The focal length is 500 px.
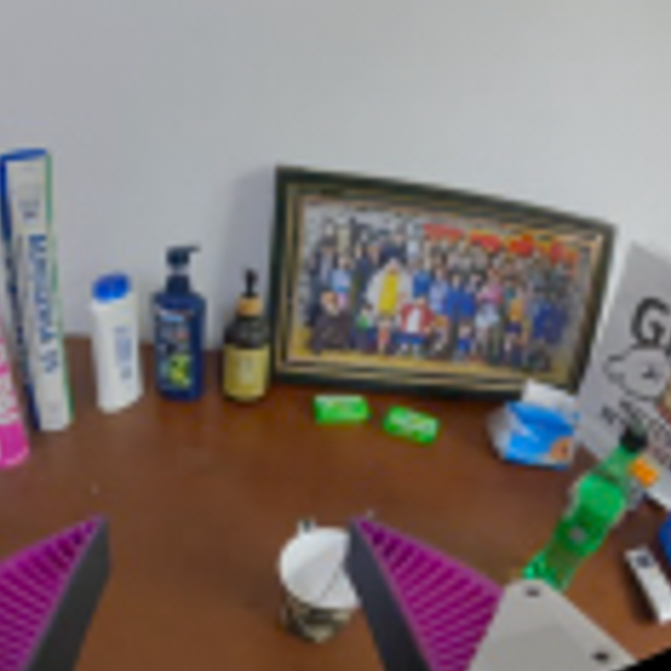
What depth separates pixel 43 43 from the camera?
62.6cm

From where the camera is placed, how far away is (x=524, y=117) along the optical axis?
78.0 cm

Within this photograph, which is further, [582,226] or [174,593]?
[582,226]

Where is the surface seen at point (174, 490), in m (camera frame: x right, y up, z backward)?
(-0.198, -0.199, -0.595)

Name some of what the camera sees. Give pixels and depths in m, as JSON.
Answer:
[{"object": "small white cup", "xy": [318, 576], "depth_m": 0.467}, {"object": "brown wooden table", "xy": [163, 501], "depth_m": 0.574}, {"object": "wooden board", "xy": [111, 639], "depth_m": 0.391}]

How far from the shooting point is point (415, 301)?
0.824 meters

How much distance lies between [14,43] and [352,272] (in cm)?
70.8

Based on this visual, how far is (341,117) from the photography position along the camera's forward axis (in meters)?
0.755

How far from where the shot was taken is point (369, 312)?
823 millimetres

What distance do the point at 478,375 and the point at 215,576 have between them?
57.4 cm

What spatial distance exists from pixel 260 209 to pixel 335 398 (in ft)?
1.090

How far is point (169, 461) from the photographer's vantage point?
2.100 ft

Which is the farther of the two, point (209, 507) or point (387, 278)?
point (387, 278)

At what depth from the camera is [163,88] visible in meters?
0.698

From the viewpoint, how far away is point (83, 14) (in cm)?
61.7

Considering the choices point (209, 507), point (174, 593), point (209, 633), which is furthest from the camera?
point (209, 507)

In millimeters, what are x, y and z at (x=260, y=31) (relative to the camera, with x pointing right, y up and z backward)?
(-94, 476, -677)

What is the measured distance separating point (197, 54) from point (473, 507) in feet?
2.577
